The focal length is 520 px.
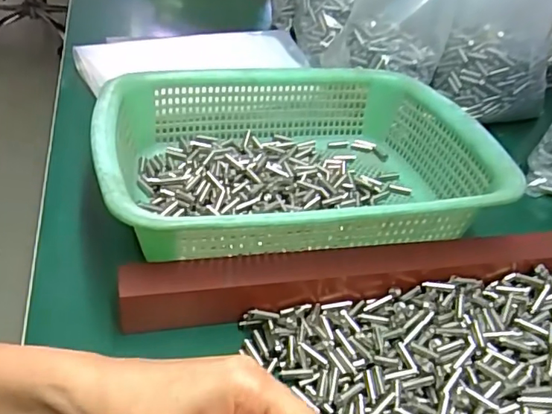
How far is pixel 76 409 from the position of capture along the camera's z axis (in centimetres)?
22.7

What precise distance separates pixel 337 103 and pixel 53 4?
2.42 m

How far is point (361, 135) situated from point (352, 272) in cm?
22.9

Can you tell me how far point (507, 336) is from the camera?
0.34m

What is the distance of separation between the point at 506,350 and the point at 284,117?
0.29 m

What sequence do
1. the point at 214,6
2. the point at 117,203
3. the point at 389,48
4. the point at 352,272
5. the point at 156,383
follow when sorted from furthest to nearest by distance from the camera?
the point at 214,6 → the point at 389,48 → the point at 352,272 → the point at 117,203 → the point at 156,383

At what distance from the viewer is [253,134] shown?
50.4 centimetres

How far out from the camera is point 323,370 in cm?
31.6

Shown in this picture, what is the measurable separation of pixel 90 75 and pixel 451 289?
0.45 metres

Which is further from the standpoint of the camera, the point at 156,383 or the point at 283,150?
the point at 283,150

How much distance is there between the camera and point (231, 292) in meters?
0.32

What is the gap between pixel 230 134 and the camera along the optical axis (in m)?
0.50

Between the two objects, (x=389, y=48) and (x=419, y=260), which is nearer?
(x=419, y=260)

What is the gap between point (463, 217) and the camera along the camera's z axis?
0.37m

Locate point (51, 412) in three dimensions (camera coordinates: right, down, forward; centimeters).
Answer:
(-10.3, 9.5, 23.4)

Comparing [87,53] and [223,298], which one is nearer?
[223,298]

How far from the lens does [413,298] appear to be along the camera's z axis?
357 millimetres

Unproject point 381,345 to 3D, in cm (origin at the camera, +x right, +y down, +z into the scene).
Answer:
(6.8, 9.0, 33.8)

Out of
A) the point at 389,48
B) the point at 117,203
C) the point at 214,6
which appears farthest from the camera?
the point at 214,6

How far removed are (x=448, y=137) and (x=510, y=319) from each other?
0.17 m

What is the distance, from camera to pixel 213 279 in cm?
31.6

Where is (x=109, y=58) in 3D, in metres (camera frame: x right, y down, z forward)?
(-0.192, -0.172, 0.591)

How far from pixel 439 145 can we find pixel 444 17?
0.22 meters
